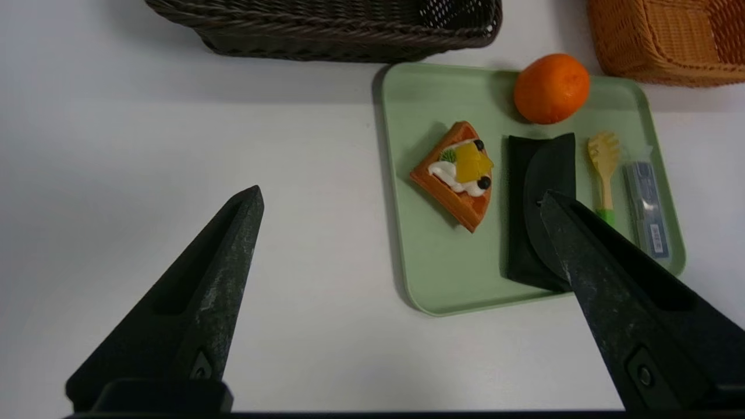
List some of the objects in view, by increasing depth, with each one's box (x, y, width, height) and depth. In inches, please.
1. dark brown wicker basket: [146, 0, 356, 63], 12.0 in
2. waffle slice: [410, 121, 83, 112], 13.8 in
3. green tray: [382, 63, 304, 253], 15.0 in
4. orange fruit: [514, 54, 76, 70], 15.3 in
5. black pouch: [506, 133, 70, 159], 15.7 in
6. yellow spatula: [588, 132, 32, 94], 18.1 in
7. clear plastic package: [623, 161, 47, 98], 18.2 in
8. light brown wicker basket: [588, 0, 157, 87], 22.1 in

